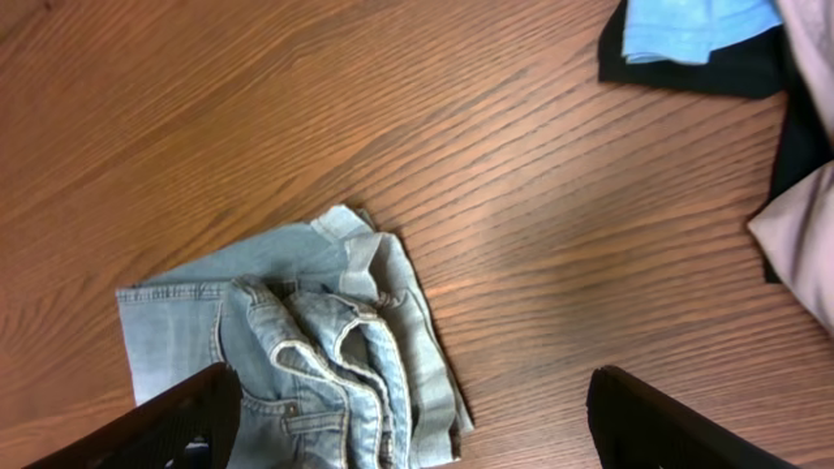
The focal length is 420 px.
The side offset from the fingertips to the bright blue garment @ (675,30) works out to 14.1 cm right.
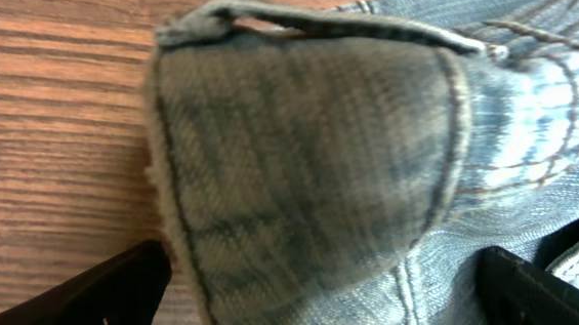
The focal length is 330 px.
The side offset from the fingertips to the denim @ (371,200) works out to 1.3 cm right.
